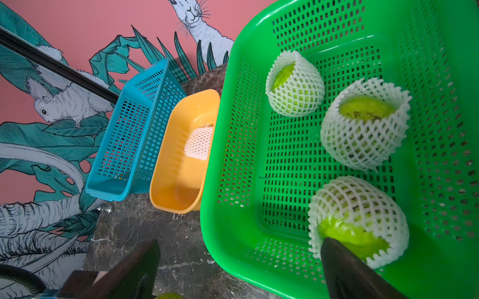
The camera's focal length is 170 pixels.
**Along the hand's own axes, what displacement gets it to the green basket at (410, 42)?**
Right 21.0 cm, up 11.0 cm, forward 17.9 cm

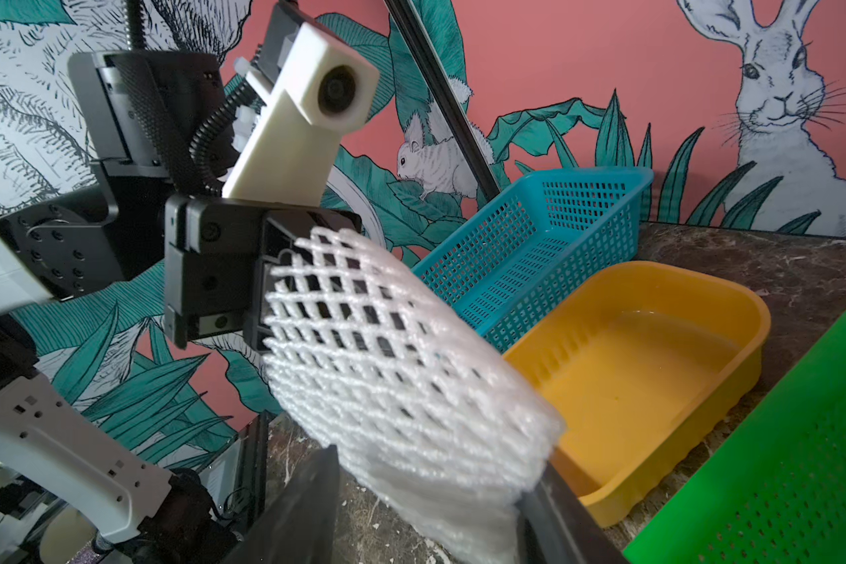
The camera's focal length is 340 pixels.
**Along the hand's own axes, what displacement gets it to the green basket at (793, 494)?**
Right 20.8 cm, down 9.8 cm, forward 5.4 cm

